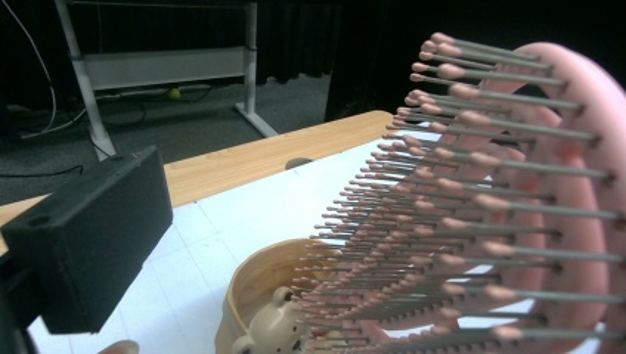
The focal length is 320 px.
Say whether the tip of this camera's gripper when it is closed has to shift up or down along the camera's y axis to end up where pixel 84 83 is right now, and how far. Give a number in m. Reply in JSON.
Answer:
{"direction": "up", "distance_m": 0.375}

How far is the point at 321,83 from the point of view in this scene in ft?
8.097

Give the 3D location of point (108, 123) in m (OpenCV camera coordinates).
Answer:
(-1.020, -0.271, 1.583)

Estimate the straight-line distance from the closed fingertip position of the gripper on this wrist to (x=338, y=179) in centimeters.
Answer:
28.4

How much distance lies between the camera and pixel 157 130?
1.606m

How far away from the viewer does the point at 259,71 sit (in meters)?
2.148

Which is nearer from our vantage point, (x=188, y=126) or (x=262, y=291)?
(x=262, y=291)

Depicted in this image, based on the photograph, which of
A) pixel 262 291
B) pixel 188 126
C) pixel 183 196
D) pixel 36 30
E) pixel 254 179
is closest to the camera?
pixel 262 291

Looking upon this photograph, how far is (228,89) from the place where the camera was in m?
2.080

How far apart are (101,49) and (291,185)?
1.390 m

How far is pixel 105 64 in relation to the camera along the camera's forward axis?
1326 millimetres

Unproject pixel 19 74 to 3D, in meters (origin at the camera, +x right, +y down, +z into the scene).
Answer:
(-1.157, -0.407, 1.255)

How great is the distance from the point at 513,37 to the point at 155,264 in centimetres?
119.2

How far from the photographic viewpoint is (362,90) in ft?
4.708

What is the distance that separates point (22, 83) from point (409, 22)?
5.196ft

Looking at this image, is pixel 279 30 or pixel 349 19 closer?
pixel 349 19

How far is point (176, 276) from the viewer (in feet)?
0.848

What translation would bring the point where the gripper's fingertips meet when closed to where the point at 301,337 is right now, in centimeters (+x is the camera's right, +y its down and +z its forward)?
(-1.0, 7.4, 3.1)

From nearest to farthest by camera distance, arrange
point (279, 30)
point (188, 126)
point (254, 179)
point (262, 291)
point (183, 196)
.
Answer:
point (262, 291)
point (183, 196)
point (254, 179)
point (188, 126)
point (279, 30)

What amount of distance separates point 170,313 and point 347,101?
1398 millimetres

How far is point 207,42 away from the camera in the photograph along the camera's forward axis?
1565 mm

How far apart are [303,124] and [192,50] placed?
2.327ft

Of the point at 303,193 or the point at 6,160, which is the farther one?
the point at 6,160

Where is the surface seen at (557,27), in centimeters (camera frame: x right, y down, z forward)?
(69.7, -43.1, 91.0)

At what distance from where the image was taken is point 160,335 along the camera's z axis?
222 mm

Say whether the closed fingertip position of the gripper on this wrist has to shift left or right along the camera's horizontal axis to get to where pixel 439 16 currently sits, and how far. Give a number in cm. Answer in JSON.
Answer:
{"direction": "right", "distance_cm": 47.4}

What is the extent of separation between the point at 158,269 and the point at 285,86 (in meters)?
2.180
